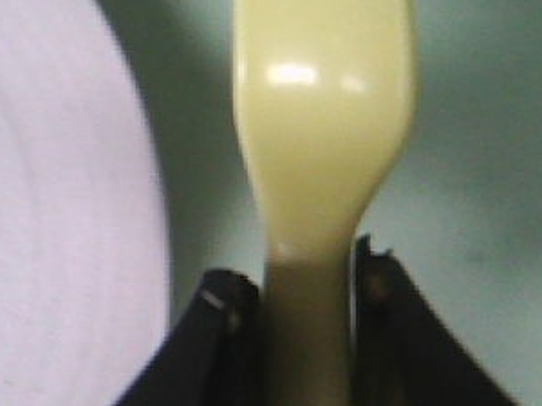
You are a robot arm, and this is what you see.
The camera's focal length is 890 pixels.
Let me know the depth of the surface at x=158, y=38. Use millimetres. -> 203 mm, roughly.
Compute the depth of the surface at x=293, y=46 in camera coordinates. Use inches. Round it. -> Looks like 4 in.
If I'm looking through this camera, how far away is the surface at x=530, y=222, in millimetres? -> The camera is 198 mm from the surface at x=530, y=222.
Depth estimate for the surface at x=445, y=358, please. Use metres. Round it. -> The depth is 0.09 m.
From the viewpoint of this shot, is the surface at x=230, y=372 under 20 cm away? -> yep
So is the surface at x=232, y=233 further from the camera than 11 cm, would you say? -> yep
